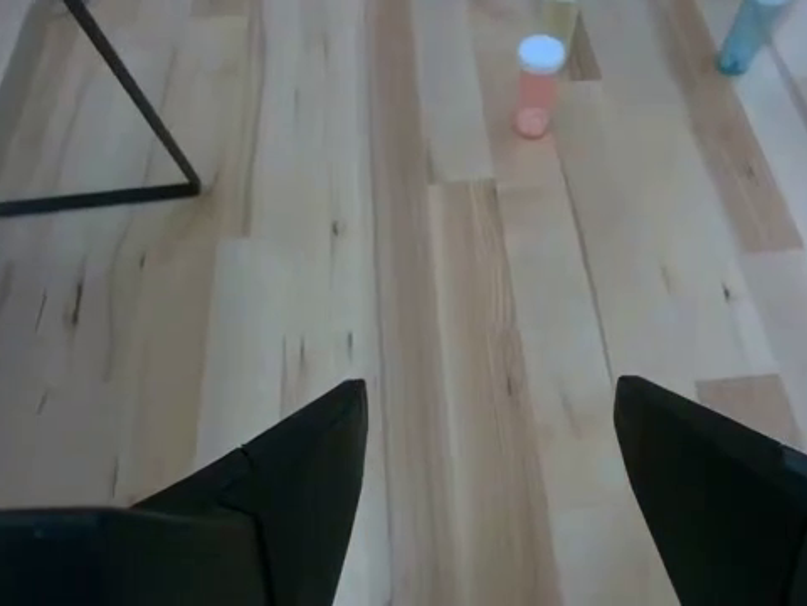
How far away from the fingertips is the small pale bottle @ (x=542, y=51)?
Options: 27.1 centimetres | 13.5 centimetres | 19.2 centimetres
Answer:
27.1 centimetres
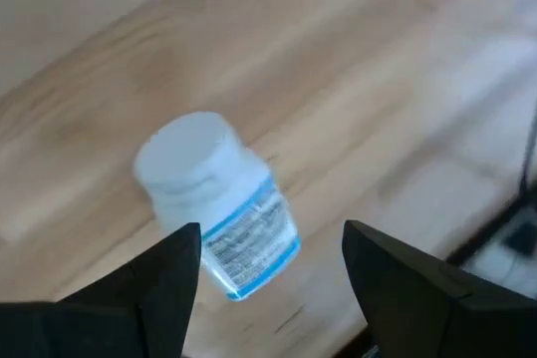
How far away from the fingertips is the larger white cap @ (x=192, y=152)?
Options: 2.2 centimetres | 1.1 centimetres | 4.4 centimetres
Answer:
4.4 centimetres
